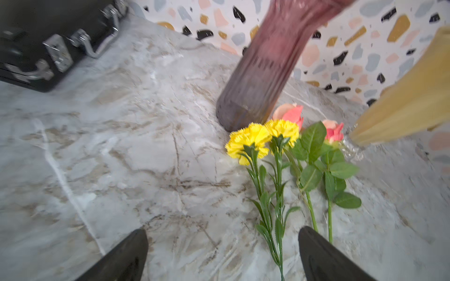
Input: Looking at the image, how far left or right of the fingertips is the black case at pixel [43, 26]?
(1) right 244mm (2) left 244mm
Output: (2)
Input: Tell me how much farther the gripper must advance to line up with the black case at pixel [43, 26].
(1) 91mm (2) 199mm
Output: (2)
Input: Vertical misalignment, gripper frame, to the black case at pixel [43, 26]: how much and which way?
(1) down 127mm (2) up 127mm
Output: (2)
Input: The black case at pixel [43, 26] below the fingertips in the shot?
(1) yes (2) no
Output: (2)
